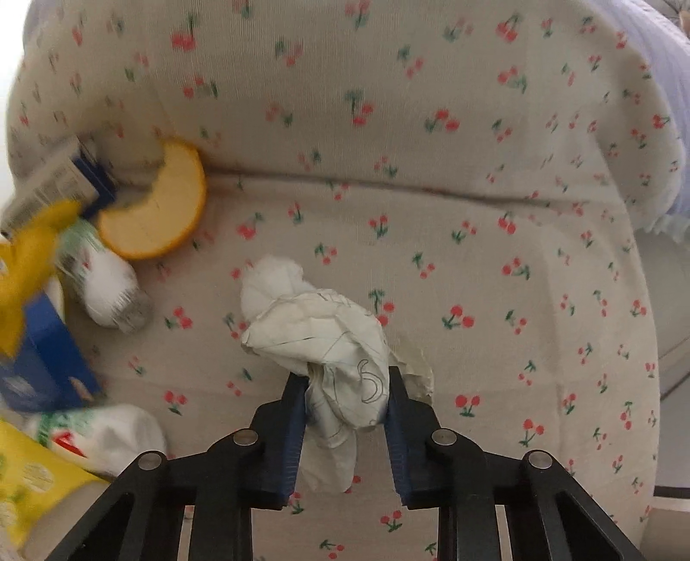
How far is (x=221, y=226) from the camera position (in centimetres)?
17.2

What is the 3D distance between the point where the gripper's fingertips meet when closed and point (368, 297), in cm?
4.5

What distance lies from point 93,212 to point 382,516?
0.270 metres

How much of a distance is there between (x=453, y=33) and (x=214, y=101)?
11.7 centimetres

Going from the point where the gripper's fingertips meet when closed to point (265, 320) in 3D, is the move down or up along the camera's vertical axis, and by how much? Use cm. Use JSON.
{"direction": "up", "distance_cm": 2.6}

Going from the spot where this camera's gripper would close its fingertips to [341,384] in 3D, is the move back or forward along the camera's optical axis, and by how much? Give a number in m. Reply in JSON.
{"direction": "back", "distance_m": 0.031}

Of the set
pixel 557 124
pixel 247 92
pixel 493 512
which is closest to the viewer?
pixel 493 512

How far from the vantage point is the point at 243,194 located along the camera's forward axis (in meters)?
0.174

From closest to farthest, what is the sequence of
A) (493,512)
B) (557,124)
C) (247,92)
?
(493,512), (247,92), (557,124)

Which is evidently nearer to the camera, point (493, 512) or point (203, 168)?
point (493, 512)

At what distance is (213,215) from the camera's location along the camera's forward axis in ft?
0.571

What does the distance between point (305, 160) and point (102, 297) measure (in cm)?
13.6

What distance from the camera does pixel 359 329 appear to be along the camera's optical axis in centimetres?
10.2

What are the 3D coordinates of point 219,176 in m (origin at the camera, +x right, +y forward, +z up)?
(-0.079, 0.169, 0.069)

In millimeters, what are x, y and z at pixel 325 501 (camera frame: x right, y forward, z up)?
(-10, 125, -103)

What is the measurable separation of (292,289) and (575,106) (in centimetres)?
20.4

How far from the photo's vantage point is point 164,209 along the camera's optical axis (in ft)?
0.488

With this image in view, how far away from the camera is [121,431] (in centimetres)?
10.5

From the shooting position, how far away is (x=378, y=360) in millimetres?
99

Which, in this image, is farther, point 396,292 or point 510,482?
point 396,292

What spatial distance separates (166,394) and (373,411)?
0.116 metres

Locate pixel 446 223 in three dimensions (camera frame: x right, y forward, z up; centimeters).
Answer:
(5.7, 16.9, 3.8)

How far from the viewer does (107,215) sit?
14.1 cm

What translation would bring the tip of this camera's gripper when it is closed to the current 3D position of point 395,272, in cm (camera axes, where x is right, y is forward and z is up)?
(2.5, 3.5, 4.5)

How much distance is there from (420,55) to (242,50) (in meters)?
0.079

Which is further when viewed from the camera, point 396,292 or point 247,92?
point 396,292

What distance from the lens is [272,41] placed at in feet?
0.319
